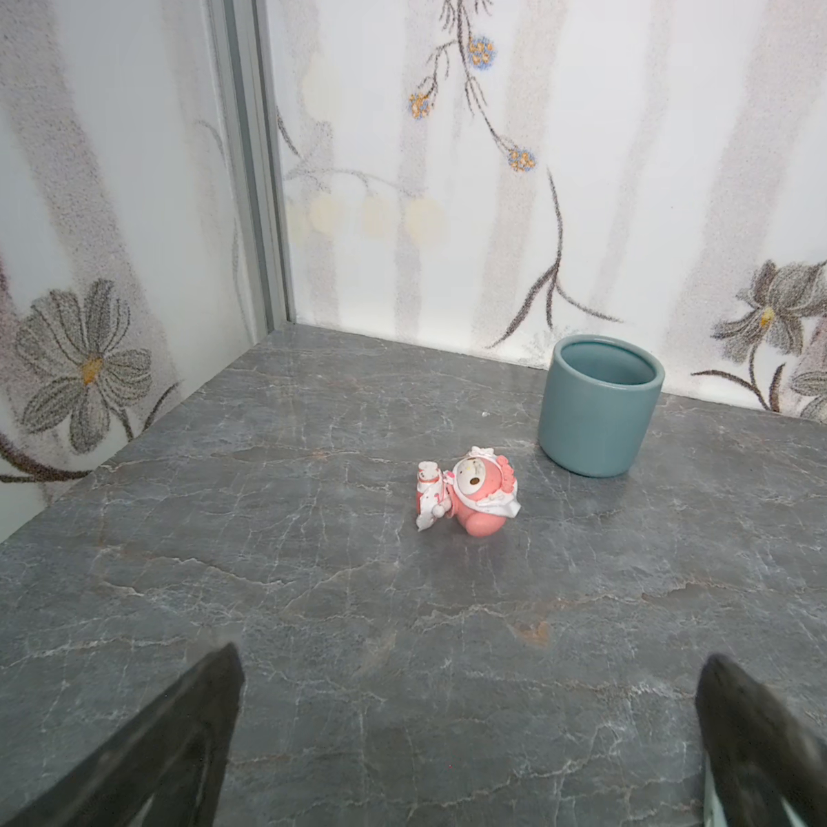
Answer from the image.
### From the camera's perspective, should a hand pushing the teal cup sideways away from the gripper start on its left or right side?
Left

### Is the teal cup closer to the image's right edge than to its left edge?
Yes

